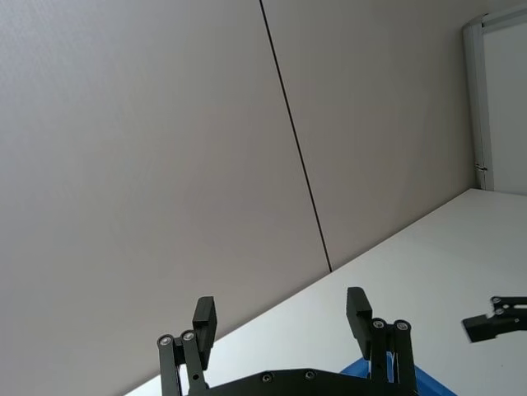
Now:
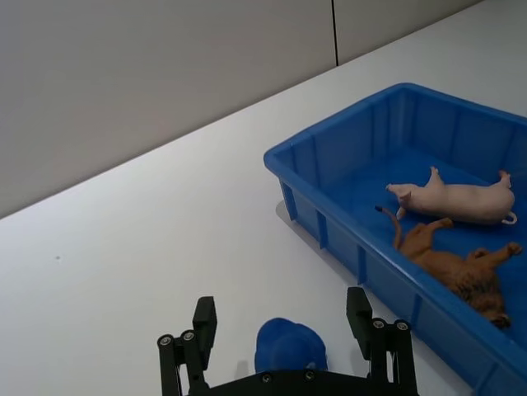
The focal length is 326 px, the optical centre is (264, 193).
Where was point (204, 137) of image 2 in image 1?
hidden
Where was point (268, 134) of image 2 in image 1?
hidden
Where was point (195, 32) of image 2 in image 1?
[191, 270]
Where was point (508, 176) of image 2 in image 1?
out of view
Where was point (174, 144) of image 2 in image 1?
hidden
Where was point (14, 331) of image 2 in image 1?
out of view
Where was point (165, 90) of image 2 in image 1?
[162, 325]
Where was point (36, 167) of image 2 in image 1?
out of view
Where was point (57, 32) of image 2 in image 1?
[65, 295]
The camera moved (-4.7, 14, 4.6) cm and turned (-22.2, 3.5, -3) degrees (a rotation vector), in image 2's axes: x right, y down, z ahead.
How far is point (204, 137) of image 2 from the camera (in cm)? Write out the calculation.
Match in image 1: hidden, so can't triangulate
Depth by eye: about 45.8 cm
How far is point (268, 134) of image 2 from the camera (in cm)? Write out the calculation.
Match in image 1: hidden, so can't triangulate
Depth by eye: about 42.8 cm
